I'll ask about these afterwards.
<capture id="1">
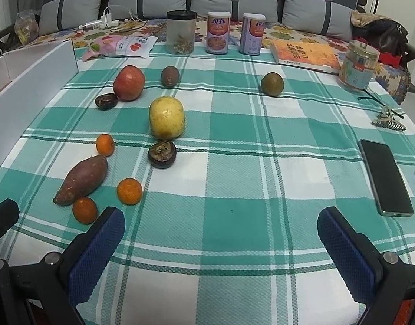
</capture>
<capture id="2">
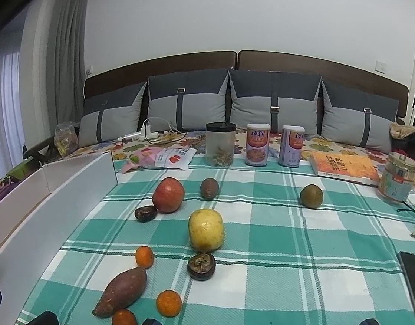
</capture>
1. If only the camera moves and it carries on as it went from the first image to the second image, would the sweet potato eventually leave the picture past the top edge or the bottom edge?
the bottom edge
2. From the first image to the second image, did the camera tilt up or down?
up
